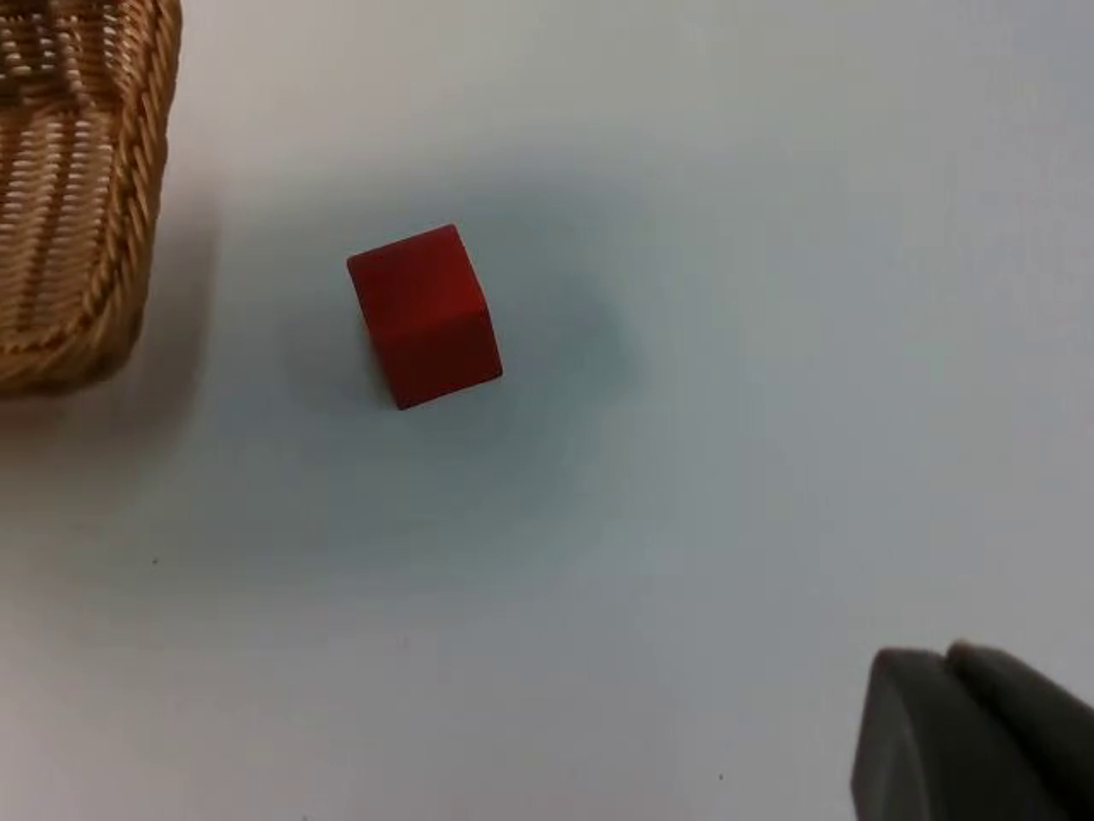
Which side of the frame should the arm head for if it wants to avoid the wicker basket near (89, 67): left or right? right
Which half of the frame is the better place to drop a tool that must not touch the part of the wicker basket near (89, 67), right or left? right
